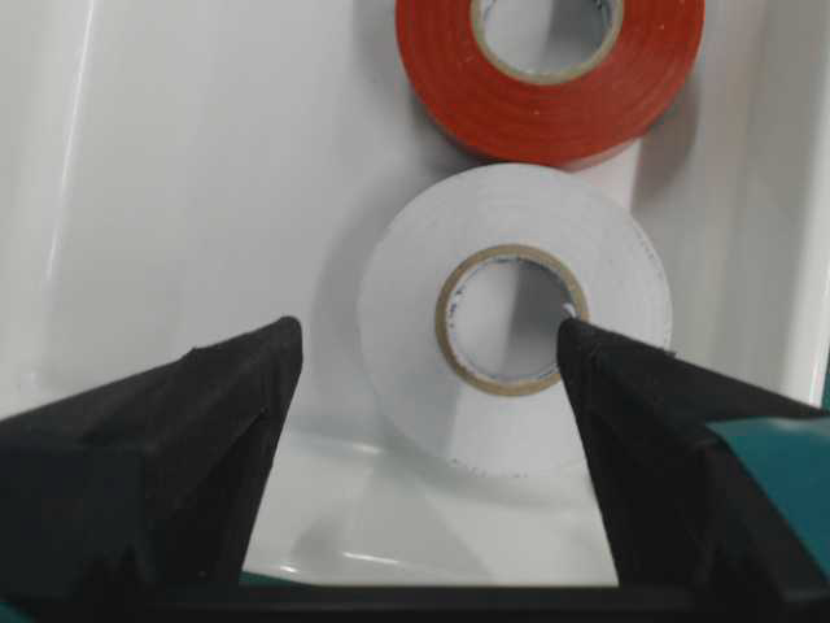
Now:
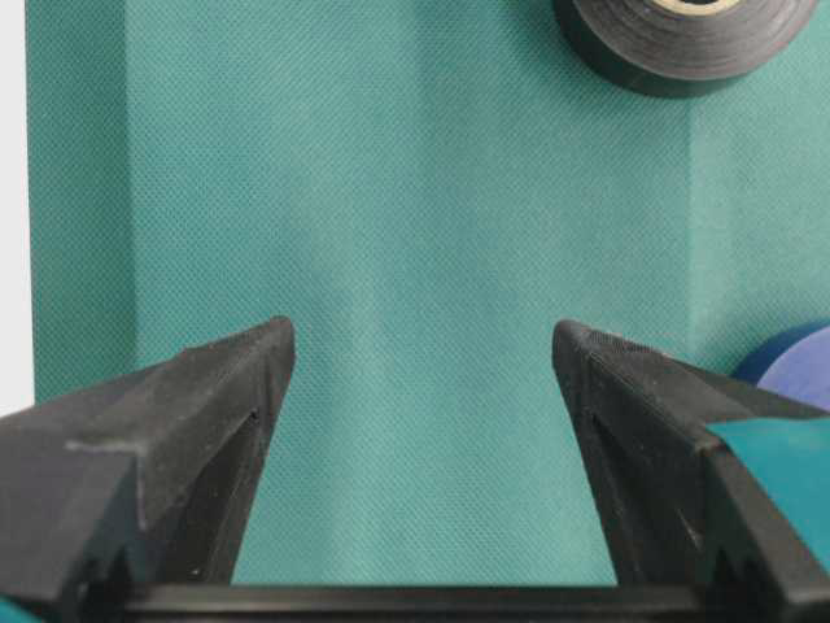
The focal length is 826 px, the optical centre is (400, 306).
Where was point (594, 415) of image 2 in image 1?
on the gripper
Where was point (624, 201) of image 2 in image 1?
out of view
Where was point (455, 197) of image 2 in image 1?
out of view
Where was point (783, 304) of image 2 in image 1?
out of view
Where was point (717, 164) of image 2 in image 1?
out of view
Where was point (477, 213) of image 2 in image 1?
out of view
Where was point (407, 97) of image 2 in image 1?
out of view
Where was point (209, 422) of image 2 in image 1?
on the gripper
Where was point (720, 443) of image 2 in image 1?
on the gripper
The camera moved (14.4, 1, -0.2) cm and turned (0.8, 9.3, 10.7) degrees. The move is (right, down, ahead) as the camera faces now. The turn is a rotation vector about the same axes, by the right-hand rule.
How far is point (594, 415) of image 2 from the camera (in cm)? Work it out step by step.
In image 1: it moves with the camera, so can't triangulate
Depth by eye ≈ 13.7 cm
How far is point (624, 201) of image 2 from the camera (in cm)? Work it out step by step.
In image 1: out of view, so can't triangulate
Depth by eye ≈ 22.6 cm
